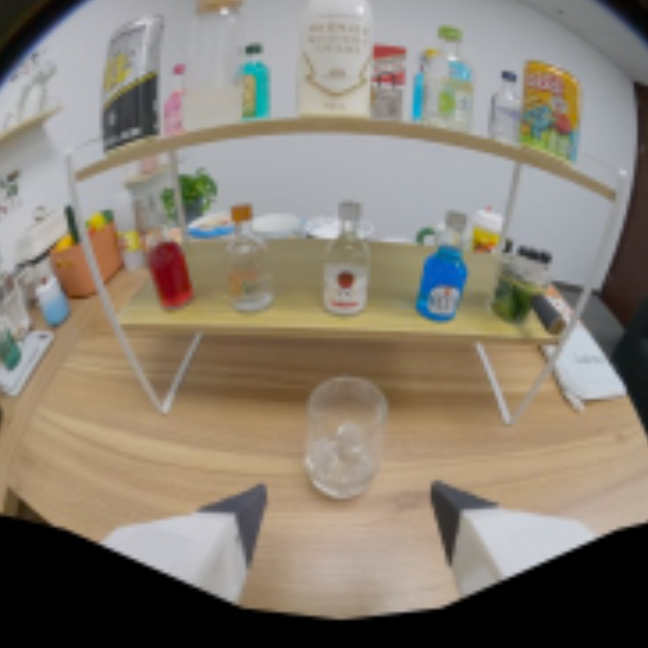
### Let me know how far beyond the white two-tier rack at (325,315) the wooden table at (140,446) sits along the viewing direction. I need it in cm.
4.8 cm

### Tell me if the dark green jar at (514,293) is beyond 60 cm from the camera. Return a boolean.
false

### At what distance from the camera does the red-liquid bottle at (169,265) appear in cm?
26.3 cm

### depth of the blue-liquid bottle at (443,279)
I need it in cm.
24.8 cm

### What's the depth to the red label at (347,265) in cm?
24.6 cm

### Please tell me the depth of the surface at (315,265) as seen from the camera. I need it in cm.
36.1 cm

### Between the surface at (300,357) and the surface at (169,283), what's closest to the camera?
the surface at (169,283)

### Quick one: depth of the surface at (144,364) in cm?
44.9 cm

